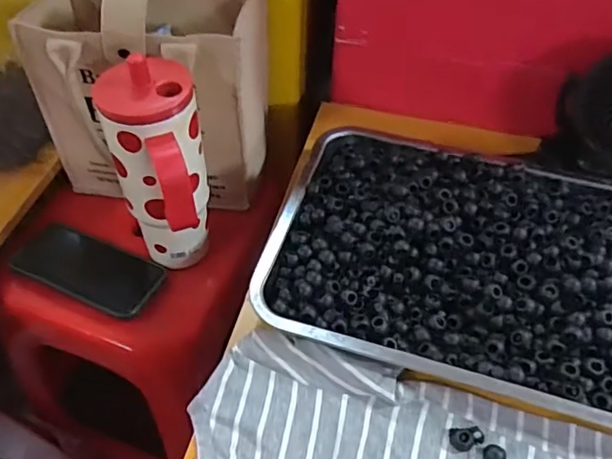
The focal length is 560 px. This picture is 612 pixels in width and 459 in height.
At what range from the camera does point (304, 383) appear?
441 millimetres

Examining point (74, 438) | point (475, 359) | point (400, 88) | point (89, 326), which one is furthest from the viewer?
point (74, 438)

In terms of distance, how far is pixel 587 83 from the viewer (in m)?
0.548

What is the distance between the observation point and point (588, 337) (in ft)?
1.441

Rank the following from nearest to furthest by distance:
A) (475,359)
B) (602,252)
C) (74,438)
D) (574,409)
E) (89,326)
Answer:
1. (574,409)
2. (475,359)
3. (602,252)
4. (89,326)
5. (74,438)

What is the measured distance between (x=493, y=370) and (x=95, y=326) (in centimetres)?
39.3

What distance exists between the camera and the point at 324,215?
0.512 meters

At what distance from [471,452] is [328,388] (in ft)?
0.369

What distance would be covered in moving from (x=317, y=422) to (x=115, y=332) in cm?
26.8

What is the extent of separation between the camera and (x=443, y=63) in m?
0.610

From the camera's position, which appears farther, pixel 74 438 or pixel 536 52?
pixel 74 438

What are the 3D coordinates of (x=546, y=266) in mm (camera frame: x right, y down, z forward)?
(196, 31, 470)

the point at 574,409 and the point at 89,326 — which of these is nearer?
the point at 574,409

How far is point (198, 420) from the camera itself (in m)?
0.417

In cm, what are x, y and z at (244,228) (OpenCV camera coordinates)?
(-7.6, -0.1, 67.5)

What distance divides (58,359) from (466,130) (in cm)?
65.0

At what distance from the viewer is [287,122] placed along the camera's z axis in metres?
0.715

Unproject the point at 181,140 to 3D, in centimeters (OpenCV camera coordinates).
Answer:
(-11.1, -7.8, 49.3)

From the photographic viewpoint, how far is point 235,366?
448 millimetres

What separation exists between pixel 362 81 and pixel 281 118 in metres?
0.117

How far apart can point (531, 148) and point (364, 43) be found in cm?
21.4

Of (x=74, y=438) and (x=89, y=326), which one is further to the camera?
(x=74, y=438)

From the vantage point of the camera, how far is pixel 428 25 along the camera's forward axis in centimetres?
59.3
